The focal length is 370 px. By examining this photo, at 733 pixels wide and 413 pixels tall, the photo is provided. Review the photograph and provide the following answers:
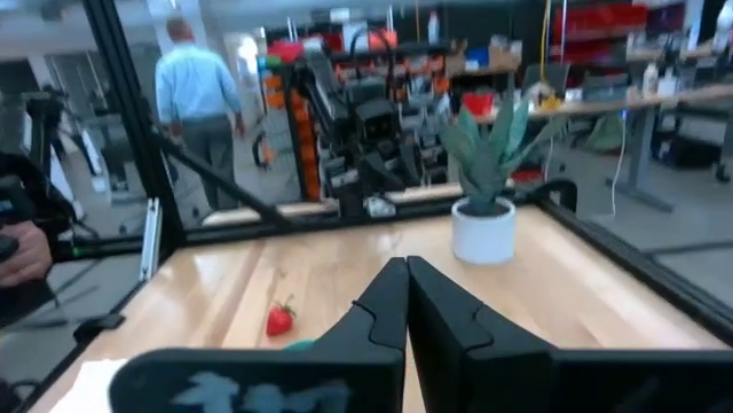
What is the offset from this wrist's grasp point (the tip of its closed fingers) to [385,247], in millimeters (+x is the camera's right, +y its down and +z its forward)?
(22, 51, 528)

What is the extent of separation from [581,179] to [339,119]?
2.759 metres

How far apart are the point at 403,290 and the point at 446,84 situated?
6.782ft

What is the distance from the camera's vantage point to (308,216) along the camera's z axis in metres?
0.739

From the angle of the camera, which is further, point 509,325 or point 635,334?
point 635,334

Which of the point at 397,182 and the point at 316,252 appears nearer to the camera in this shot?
the point at 397,182

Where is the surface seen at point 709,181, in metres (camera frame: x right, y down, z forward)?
(2.402, -0.174, 2.578)

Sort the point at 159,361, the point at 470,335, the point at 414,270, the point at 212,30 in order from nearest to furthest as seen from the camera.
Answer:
the point at 159,361 < the point at 470,335 < the point at 414,270 < the point at 212,30

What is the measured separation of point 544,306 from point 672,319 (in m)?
0.128

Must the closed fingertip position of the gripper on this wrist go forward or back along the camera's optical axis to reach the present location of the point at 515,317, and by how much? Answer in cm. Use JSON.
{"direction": "forward", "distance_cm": 32.8}

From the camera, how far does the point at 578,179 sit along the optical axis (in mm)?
2813

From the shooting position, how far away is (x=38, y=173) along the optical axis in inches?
26.20

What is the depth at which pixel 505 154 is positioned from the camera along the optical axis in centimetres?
52.5

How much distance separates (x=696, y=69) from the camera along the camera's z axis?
224.8 centimetres

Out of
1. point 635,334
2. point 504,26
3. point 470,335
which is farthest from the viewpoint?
point 504,26

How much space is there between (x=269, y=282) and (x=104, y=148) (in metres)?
3.009

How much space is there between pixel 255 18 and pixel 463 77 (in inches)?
86.77

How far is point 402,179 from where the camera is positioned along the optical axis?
510 millimetres

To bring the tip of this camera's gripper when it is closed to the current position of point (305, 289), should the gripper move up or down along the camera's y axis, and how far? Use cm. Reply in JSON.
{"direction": "down", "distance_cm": 10.1}

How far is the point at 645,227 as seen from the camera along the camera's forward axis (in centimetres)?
208.9

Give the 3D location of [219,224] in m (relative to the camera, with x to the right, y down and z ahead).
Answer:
(-0.300, 0.036, 0.757)

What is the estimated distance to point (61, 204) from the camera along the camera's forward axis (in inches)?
27.53

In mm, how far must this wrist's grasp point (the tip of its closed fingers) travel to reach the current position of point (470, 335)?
48

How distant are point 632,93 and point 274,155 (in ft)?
7.605

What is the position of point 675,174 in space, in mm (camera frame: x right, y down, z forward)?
(2337, -240, 2785)

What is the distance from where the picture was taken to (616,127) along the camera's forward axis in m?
3.098

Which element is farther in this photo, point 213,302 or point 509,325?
point 213,302
